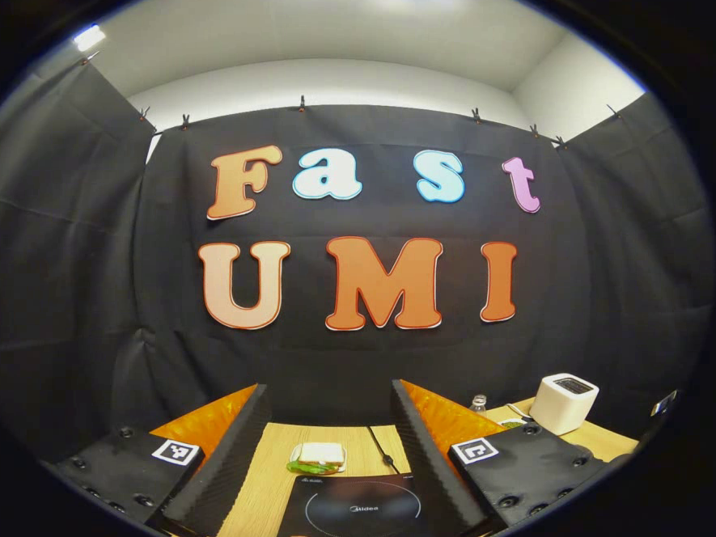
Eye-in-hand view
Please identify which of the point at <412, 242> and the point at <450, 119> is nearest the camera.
The point at <412, 242> is in front.
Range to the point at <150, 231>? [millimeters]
Roughly 755 millimeters.
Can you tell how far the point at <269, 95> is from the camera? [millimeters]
It's 1021 millimeters away.
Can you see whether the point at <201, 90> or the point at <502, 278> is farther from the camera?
Probably the point at <201, 90>.
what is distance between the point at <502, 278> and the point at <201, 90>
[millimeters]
Roughly 1871 millimeters in a straight line.
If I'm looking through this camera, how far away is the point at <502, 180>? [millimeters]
Its depth is about 897 millimeters.
